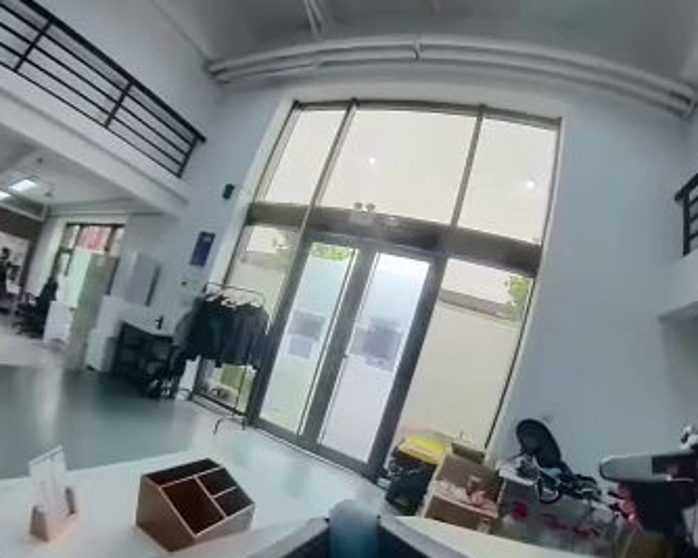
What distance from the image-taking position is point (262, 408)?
3.337 meters

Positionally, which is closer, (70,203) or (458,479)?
(458,479)

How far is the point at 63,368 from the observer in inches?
118.14

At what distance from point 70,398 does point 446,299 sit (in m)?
3.895

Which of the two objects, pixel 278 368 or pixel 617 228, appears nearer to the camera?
pixel 617 228

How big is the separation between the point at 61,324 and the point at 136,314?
2232 millimetres

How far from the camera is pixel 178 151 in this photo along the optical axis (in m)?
4.373

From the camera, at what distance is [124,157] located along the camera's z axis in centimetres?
328.5

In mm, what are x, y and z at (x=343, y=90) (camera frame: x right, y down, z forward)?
(-66, -2567, 4222)

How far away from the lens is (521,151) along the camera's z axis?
3.393 m

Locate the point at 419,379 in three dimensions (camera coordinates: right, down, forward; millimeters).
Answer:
(697, 965, 2948)

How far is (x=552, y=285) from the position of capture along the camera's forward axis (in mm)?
2573

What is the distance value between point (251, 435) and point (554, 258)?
11.464ft

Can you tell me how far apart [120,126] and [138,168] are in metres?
0.683

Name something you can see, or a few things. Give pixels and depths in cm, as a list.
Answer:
- box (195,500): 49.5 cm

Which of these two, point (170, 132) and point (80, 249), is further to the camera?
point (80, 249)

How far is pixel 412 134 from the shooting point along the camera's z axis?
12.738 ft

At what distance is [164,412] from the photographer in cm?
284.4
